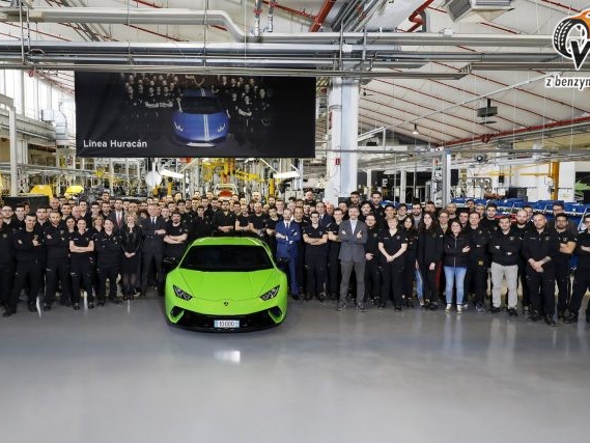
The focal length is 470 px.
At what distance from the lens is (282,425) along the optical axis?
3482 mm

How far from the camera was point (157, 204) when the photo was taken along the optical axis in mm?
7052

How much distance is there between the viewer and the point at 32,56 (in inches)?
257

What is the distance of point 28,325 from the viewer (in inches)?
219

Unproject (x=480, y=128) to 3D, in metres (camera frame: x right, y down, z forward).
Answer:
(8.52, -4.32, 22.59)

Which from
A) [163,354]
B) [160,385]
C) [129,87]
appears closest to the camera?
[160,385]

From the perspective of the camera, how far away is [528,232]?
647 centimetres

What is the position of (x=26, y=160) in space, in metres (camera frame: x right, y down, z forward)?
(-15.19, -3.46, 25.40)

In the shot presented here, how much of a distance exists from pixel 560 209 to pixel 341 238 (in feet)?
11.1

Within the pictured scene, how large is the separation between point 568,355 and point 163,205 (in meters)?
5.96

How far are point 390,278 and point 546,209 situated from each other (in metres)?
7.56

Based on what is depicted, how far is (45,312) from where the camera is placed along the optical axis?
611cm

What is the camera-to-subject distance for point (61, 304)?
6506mm

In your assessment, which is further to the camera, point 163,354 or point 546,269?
point 546,269

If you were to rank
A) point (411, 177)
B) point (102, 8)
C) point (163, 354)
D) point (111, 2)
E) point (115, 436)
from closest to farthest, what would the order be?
point (115, 436) < point (163, 354) < point (102, 8) < point (111, 2) < point (411, 177)

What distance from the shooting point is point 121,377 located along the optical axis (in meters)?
4.17

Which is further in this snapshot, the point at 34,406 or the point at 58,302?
the point at 58,302

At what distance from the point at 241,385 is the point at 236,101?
5466 mm

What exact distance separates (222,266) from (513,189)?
62.8ft

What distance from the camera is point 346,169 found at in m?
9.36

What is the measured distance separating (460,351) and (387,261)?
1824 millimetres

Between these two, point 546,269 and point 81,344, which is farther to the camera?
point 546,269

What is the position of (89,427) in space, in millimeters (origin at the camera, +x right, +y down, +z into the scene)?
(-1494, 1502, 3305)
